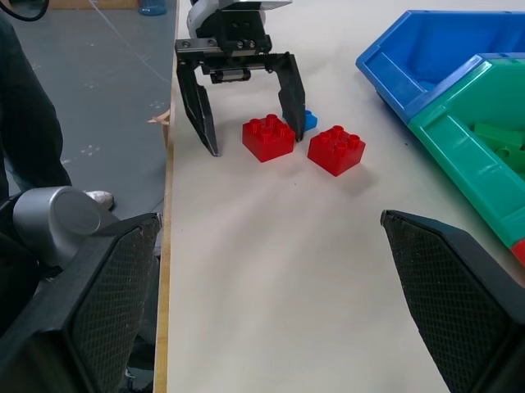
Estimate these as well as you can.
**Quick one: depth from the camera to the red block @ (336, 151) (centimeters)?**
23.6 cm

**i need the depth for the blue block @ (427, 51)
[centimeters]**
31.7 cm

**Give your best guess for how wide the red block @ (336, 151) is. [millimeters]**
38 mm

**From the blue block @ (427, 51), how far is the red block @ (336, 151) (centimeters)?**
17.6 cm

